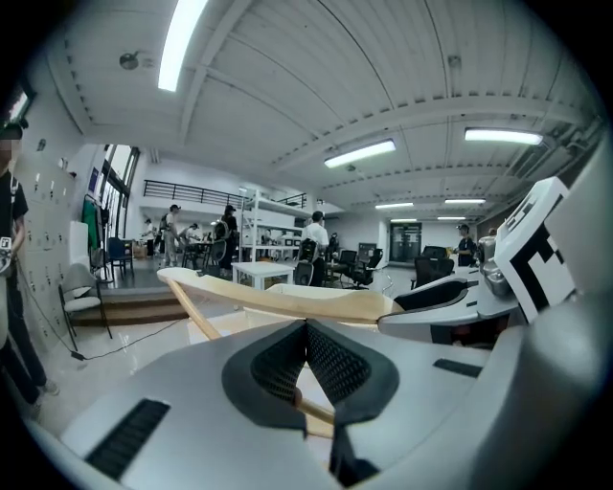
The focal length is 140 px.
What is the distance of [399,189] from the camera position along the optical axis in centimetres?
381.6

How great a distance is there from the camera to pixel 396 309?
0.525 ft

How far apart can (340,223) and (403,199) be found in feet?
8.21

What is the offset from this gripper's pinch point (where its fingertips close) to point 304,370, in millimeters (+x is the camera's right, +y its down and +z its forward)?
(-11, 247, 179)

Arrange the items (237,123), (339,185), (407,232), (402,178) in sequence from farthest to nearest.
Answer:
1. (407,232)
2. (339,185)
3. (402,178)
4. (237,123)

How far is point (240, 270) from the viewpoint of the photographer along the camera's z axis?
1837 millimetres

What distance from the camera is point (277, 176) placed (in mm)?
3314

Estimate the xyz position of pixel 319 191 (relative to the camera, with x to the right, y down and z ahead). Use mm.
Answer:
(438, -1719, 4332)

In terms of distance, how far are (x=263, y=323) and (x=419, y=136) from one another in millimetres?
3061

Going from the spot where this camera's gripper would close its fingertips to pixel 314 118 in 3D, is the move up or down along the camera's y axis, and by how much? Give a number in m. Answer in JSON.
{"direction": "up", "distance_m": 1.918}

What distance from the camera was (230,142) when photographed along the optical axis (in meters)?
2.15

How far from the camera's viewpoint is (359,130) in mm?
1654

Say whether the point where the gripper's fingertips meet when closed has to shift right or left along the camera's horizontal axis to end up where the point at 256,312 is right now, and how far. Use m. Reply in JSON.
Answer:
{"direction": "left", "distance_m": 0.123}

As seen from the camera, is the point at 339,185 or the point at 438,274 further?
the point at 339,185

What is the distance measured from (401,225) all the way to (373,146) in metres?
4.16

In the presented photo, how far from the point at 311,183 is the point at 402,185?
263.1 centimetres

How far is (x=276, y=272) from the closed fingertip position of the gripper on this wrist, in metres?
1.68

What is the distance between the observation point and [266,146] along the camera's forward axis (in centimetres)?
239.7

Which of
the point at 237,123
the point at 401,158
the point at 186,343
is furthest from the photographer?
the point at 401,158

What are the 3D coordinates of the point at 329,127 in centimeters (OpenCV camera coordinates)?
(38.2, -185.8, 186.6)

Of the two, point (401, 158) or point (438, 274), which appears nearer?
point (438, 274)

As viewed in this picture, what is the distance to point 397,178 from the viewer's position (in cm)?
298.4

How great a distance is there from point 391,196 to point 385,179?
1569 mm

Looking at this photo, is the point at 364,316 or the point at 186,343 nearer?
the point at 364,316

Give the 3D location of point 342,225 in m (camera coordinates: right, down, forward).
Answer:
(1.464, -0.858, 5.596)

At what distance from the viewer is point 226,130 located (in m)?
1.83

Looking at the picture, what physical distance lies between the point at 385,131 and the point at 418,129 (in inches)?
20.44
